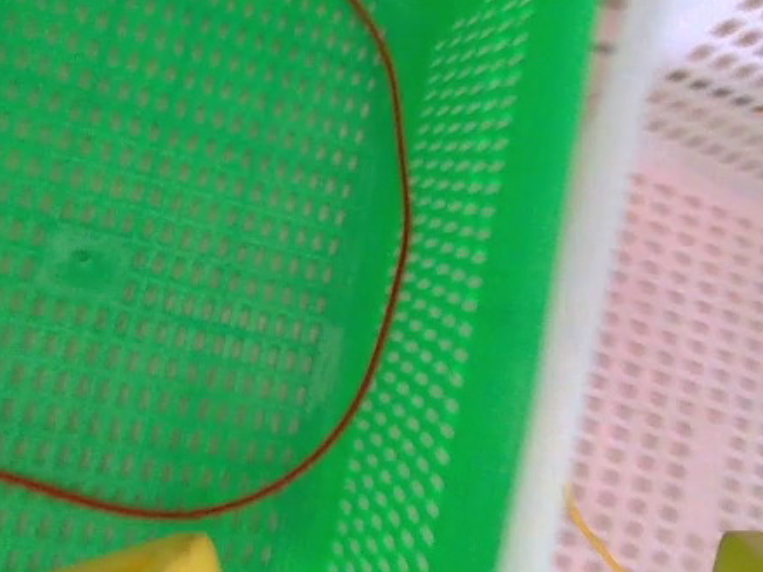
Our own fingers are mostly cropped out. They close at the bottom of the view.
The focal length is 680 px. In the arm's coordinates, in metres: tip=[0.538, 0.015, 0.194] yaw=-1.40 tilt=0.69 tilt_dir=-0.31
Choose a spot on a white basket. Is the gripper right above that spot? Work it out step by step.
White basket: pixel (732, 333)
Spot straight below the gripper: (306, 476)
Offset right in the picture ≈ 0.193 m
Offset up in the picture ≈ 0.057 m
Picture right, in the arm's axes = (cos(yaw), sin(yaw)) = (cos(-1.40), sin(-1.40)) = (0.170, -0.985)
Picture up, in the arm's axes = (-sin(yaw), cos(yaw)) = (0.985, 0.170)
Move = offset right × picture right + offset up × picture up = 0.193 × (0.170, -0.985) + 0.057 × (0.985, 0.170) = (0.089, -0.180) m
Goal = tip + move = (0.538, 0.015) + (0.089, -0.180) = (0.627, -0.165) m
Length of the move = √(0.089² + (-0.180)²) = 0.201 m
Lined up (within 0.02 m)? 0.201 ≥ 0.02, so no
